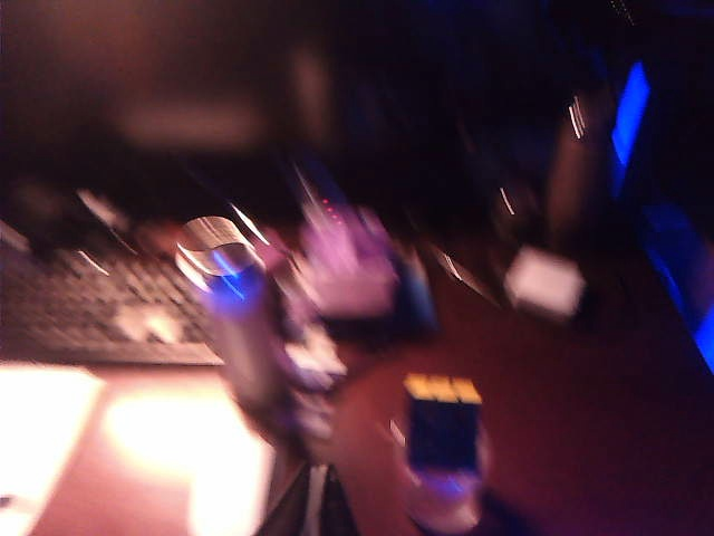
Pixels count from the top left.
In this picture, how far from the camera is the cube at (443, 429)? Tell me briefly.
It's about 400mm away.
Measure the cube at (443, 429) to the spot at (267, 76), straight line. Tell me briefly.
Roughly 544mm.
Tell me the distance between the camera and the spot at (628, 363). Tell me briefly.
609mm, roughly.
